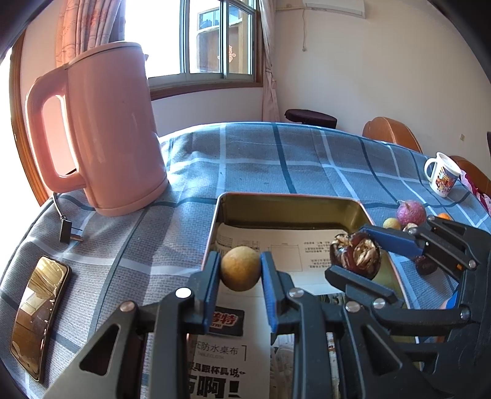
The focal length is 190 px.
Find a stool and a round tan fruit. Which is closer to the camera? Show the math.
Stool: at (307, 117), depth ~ 171.8 cm
Round tan fruit: at (241, 263), depth ~ 10.3 cm
Compare the depths: 10.3 < 171.8
Answer: round tan fruit
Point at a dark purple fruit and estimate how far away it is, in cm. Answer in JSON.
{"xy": [355, 252], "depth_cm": 11.1}
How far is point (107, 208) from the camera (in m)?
0.21
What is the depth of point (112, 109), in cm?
16.0
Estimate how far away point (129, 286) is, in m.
0.14
